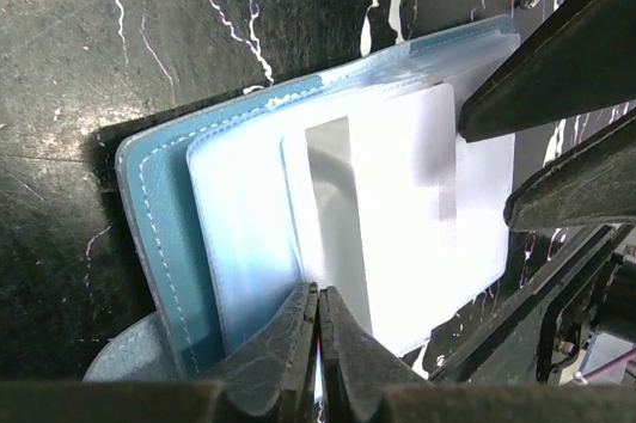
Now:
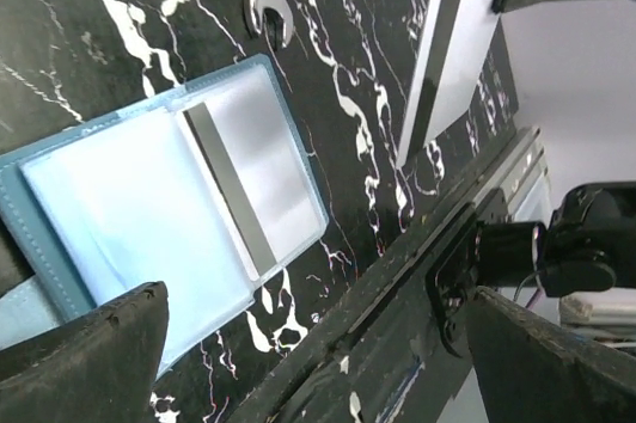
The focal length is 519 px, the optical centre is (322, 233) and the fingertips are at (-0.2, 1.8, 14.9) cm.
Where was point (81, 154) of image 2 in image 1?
[260, 144]
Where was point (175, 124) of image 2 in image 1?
[391, 117]
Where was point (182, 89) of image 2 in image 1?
[405, 49]
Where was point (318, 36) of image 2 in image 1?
out of view
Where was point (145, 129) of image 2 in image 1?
[356, 114]
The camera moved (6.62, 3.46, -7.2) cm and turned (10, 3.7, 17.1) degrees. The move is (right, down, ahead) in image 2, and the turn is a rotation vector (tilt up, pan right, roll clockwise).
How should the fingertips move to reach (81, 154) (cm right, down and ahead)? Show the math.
Same point in image 1: (260, 144)
Lens distortion: small
With the camera's turn undone = (260, 144) rotated by (-10, -3.7, -17.1) degrees = (217, 261)
Parallax in x = 217 - 81 = 136 px
Pixels from centre = 217 - 322 = -105 px
Depth = (focal length * move right - pixels from centre * move ahead) / parallax = (519 * 6.62 - (-105) * (-7.2)) / 136 = (3435.78 - 756) / 136 = 2679.78 / 136 = 19.7 cm
Right of the camera = (x - centre x) * depth / focal length = (81 - 322) * 19.7 / 519 = -9.1 cm
Down from the camera = (y - centre y) * depth / focal length = (154 - 233) * 19.7 / 519 = -3.0 cm
From the fingertips = (right, down, depth) - fingertips = (-9.1, -3.0, 19.7) - (-0.2, 1.8, 14.9) = (-8.9, -4.8, 4.8) cm
Between the fingers? no
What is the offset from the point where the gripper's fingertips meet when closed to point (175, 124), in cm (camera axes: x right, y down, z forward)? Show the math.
Same point in image 1: (391, 117)
Lens distortion: small
With the camera's turn undone = (391, 117) rotated by (-10, -3.7, -17.1) degrees = (333, 199)
Parallax in x = 333 - 175 = 158 px
Pixels from centre = 333 - 322 = 11 px
Depth = (focal length * move right - pixels from centre * move ahead) / parallax = (519 * 6.62 - 11 * (-7.2)) / 158 = (3435.78 - (-79.2)) / 158 = 3514.98 / 158 = 22.2 cm
Right of the camera = (x - centre x) * depth / focal length = (175 - 322) * 22.2 / 519 = -6.3 cm
Down from the camera = (y - centre y) * depth / focal length = (124 - 233) * 22.2 / 519 = -4.7 cm
From the fingertips = (right, down, depth) - fingertips = (-6.3, -4.7, 22.2) - (-0.2, 1.8, 14.9) = (-6.1, -6.5, 7.3) cm
Between the fingers? no
